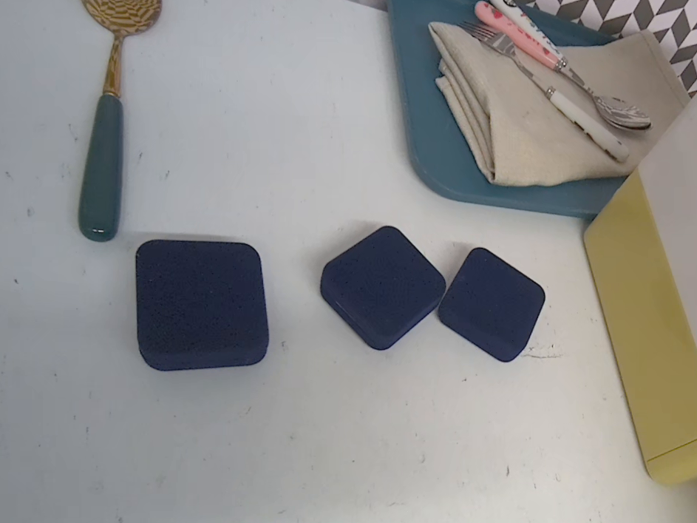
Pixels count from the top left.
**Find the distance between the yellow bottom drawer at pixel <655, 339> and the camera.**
The yellow bottom drawer at pixel <655, 339> sits about 28.2 cm away.

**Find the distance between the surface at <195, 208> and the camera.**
The surface at <195, 208> sits about 33.8 cm away.

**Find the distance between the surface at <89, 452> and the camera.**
The surface at <89, 452> sits about 25.9 cm away.

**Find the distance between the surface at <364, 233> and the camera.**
The surface at <364, 233> sits about 35.0 cm away.

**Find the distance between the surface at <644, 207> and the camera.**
The surface at <644, 207> sits about 30.0 cm away.

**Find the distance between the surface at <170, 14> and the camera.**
The surface at <170, 14> sits about 41.6 cm away.

